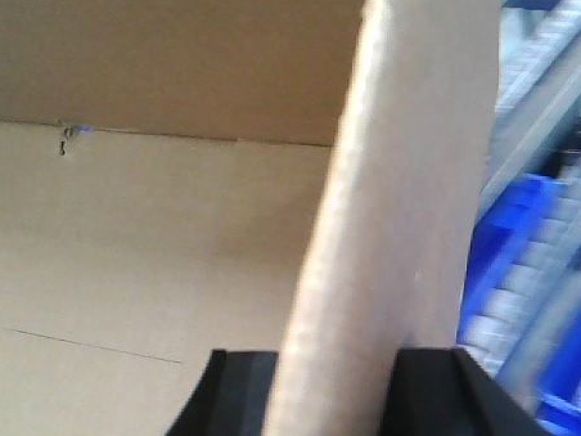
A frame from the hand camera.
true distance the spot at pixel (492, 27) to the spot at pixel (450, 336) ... 95 mm.
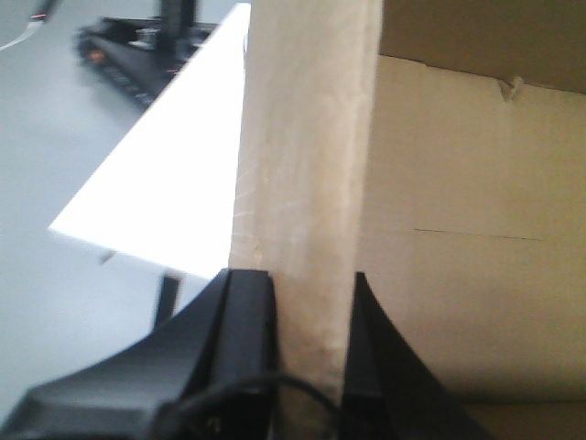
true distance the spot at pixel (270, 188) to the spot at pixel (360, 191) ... 55 mm.
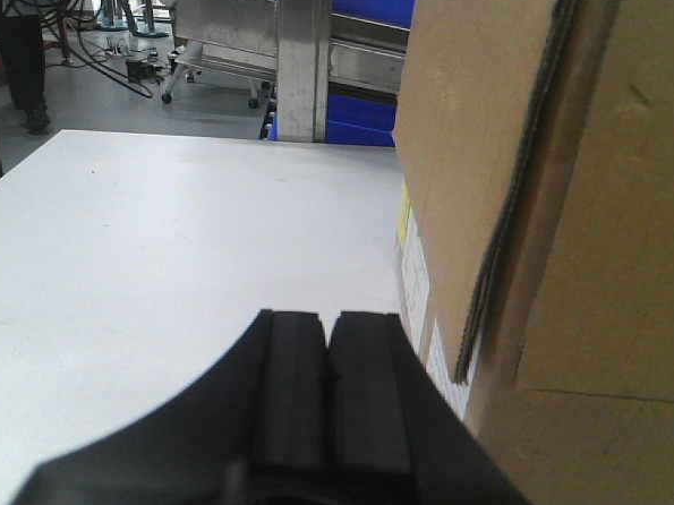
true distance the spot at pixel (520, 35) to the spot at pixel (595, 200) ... 50 mm.
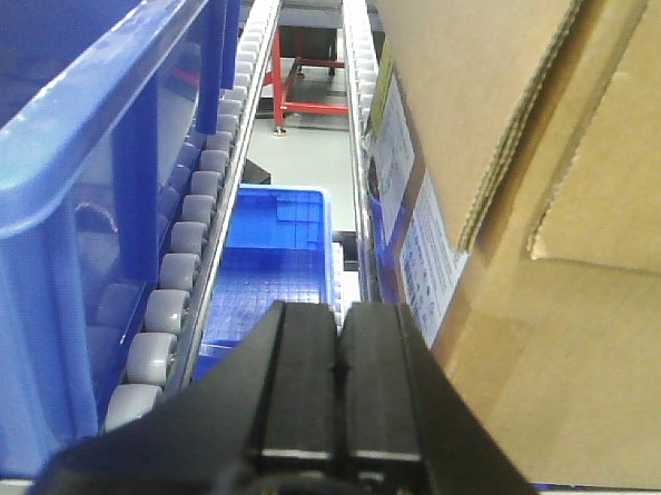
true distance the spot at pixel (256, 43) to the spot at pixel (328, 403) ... 709 mm.
